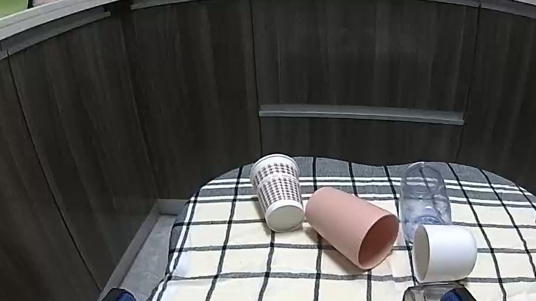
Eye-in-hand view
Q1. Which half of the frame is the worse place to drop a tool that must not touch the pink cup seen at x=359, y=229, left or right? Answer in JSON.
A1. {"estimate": "right"}

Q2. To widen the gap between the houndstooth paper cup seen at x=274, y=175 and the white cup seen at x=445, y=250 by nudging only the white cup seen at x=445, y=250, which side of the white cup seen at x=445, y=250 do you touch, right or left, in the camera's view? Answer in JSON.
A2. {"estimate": "left"}

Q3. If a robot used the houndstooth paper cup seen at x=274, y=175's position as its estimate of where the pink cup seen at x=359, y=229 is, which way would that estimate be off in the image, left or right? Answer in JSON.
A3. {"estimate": "left"}

